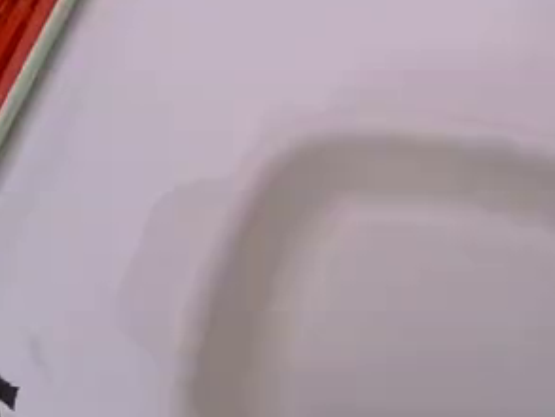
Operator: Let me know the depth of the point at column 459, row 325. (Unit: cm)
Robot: 26.6 cm
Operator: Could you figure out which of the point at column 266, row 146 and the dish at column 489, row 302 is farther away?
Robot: the point at column 266, row 146
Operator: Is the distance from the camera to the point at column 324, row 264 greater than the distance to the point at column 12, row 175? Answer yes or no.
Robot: no
